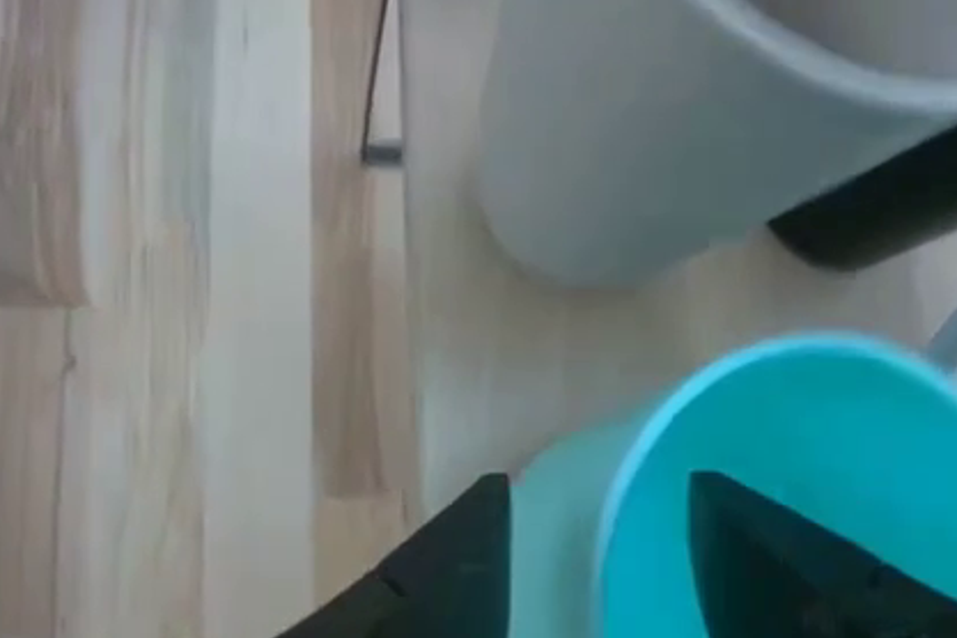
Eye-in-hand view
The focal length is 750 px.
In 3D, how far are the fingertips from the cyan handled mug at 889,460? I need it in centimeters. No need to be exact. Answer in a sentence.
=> The fingertips are 6 centimetres from the cyan handled mug at 889,460.
